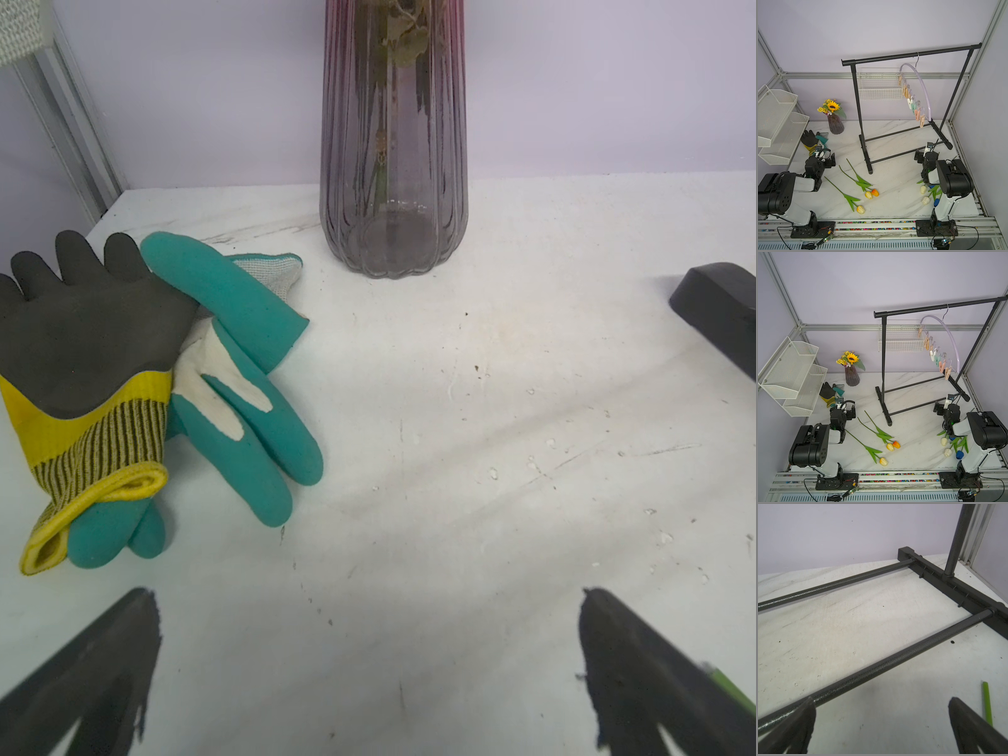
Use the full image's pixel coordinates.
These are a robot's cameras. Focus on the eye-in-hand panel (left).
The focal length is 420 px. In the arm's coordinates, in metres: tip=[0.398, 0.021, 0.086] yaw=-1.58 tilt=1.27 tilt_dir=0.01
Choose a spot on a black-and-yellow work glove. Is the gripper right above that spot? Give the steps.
Black-and-yellow work glove: pixel (79, 340)
Going straight down, the gripper lands at: (385, 688)
Error right in the image: about -0.148 m
Error up in the image: about 0.131 m
Image right, in the arm's axes = (cos(yaw), sin(yaw)) = (cos(-1.58), sin(-1.58)) = (-0.009, -1.000)
Image up, in the arm's axes = (-sin(yaw), cos(yaw)) = (1.000, -0.009)
Move = error right * image right + error up * image up = -0.148 * (-0.009, -1.000) + 0.131 * (1.000, -0.009) = (0.132, 0.147) m
Target = tip + move = (0.398, 0.021) + (0.132, 0.147) = (0.530, 0.168) m
Length of the move = sqrt(0.132^2 + 0.147^2) = 0.198 m
Lined up (within 0.02 m)? 0.198 >= 0.02, so no
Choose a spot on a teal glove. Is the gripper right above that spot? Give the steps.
Teal glove: pixel (234, 315)
Going straight down, the gripper lands at: (385, 688)
Error right in the image: about -0.070 m
Error up in the image: about 0.138 m
Image right, in the arm's axes = (cos(yaw), sin(yaw)) = (cos(-1.58), sin(-1.58)) = (-0.009, -1.000)
Image up, in the arm's axes = (-sin(yaw), cos(yaw)) = (1.000, -0.009)
Move = error right * image right + error up * image up = -0.070 * (-0.009, -1.000) + 0.138 * (1.000, -0.009) = (0.139, 0.069) m
Target = tip + move = (0.398, 0.021) + (0.139, 0.069) = (0.537, 0.090) m
Length of the move = sqrt(0.139^2 + 0.069^2) = 0.155 m
Lined up (within 0.02 m)? 0.155 >= 0.02, so no
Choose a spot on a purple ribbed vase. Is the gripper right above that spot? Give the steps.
Purple ribbed vase: pixel (393, 165)
Going straight down, the gripper lands at: (385, 688)
Error right in the image: about 0.013 m
Error up in the image: about 0.218 m
Image right, in the arm's axes = (cos(yaw), sin(yaw)) = (cos(-1.58), sin(-1.58)) = (-0.009, -1.000)
Image up, in the arm's axes = (-sin(yaw), cos(yaw)) = (1.000, -0.009)
Move = error right * image right + error up * image up = 0.013 * (-0.009, -1.000) + 0.218 * (1.000, -0.009) = (0.218, -0.015) m
Target = tip + move = (0.398, 0.021) + (0.218, -0.015) = (0.616, 0.006) m
Length of the move = sqrt(0.218^2 + (-0.015)^2) = 0.219 m
Lined up (within 0.02 m)? 0.219 >= 0.02, so no
